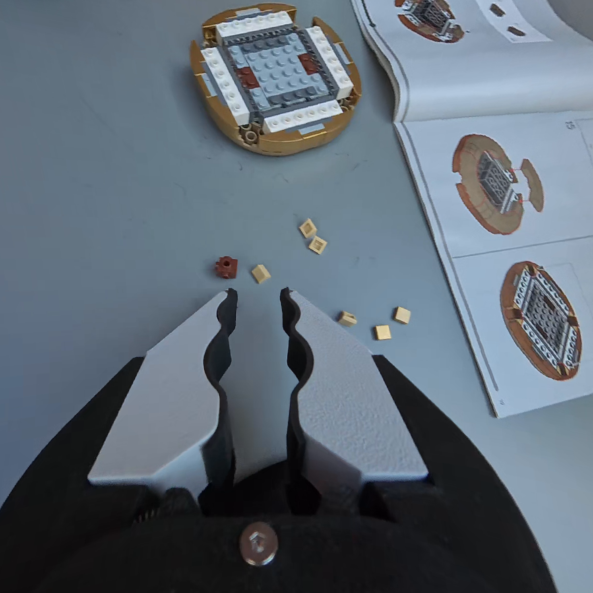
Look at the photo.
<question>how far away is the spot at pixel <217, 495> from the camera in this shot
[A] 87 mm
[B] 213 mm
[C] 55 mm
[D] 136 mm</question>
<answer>D</answer>
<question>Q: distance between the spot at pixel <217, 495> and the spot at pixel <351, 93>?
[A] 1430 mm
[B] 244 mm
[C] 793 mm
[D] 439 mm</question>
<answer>B</answer>
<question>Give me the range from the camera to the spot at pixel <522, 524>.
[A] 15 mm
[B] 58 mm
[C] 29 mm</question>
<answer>B</answer>
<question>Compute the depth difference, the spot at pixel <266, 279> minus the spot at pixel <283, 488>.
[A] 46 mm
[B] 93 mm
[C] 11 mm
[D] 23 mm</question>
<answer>A</answer>
